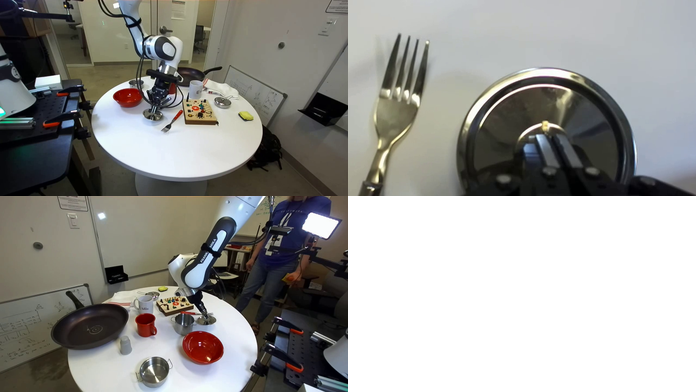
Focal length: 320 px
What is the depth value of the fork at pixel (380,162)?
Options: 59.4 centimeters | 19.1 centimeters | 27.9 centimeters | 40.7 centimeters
19.1 centimeters

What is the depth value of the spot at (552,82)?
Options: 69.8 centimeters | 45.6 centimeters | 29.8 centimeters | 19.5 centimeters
19.5 centimeters

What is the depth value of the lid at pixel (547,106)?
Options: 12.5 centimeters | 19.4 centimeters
19.4 centimeters

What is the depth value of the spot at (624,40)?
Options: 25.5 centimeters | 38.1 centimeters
25.5 centimeters

